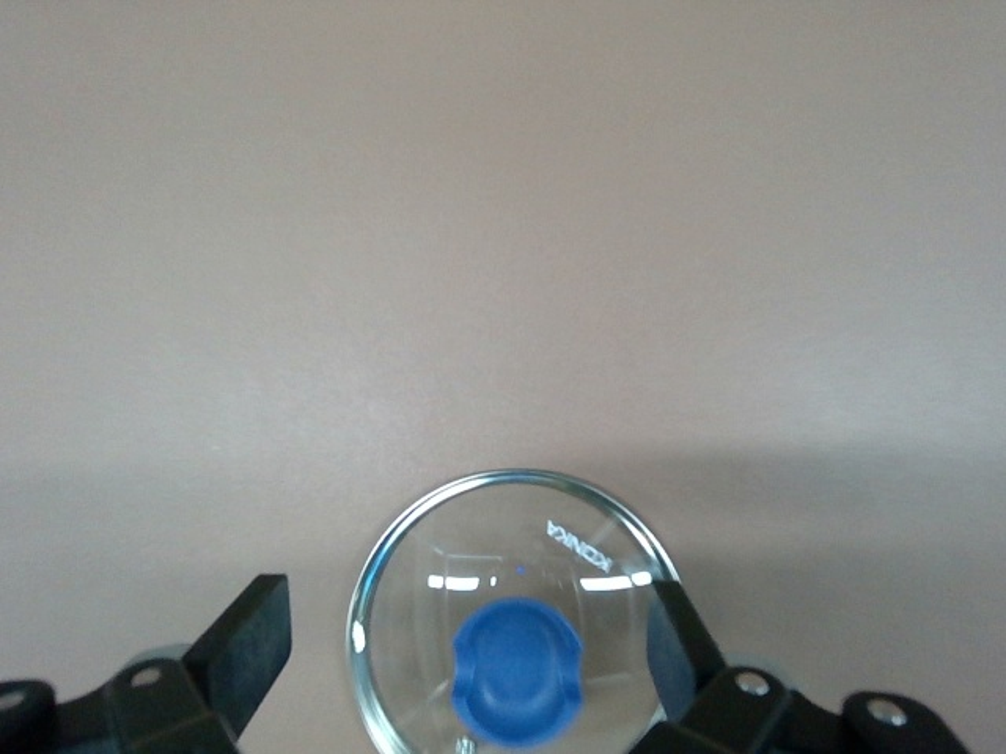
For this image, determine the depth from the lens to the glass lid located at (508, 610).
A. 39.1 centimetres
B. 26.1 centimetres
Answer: B.
